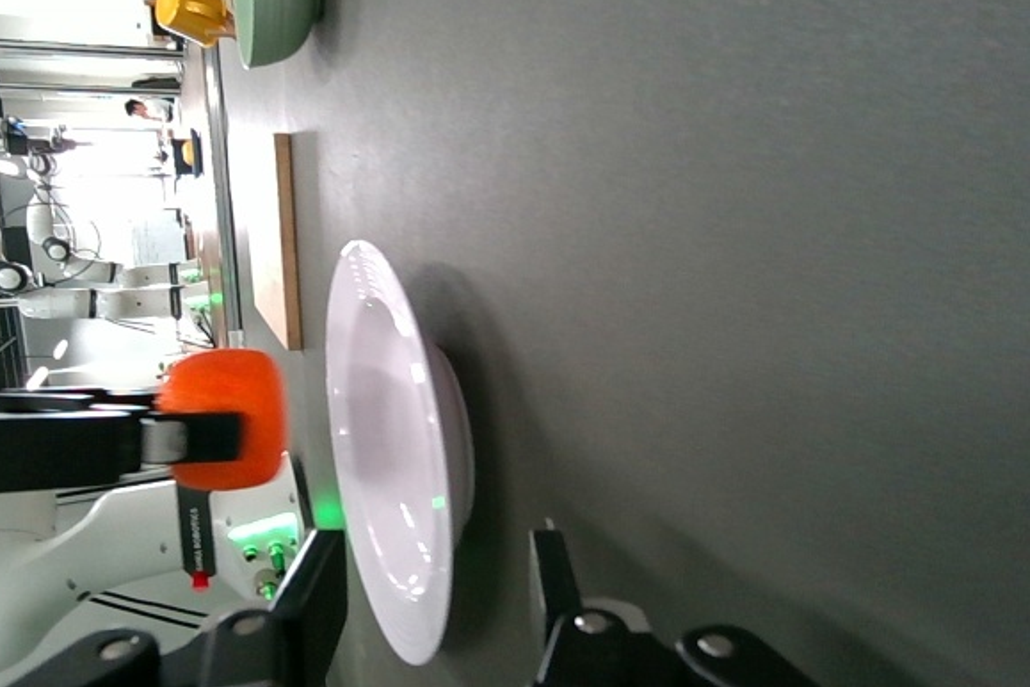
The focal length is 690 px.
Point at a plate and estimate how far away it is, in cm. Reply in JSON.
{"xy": [399, 458], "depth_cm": 40.1}
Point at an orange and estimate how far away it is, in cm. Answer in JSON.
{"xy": [226, 376], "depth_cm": 37.3}
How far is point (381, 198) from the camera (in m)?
0.427
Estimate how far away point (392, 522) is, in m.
0.405
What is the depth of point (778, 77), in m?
0.148
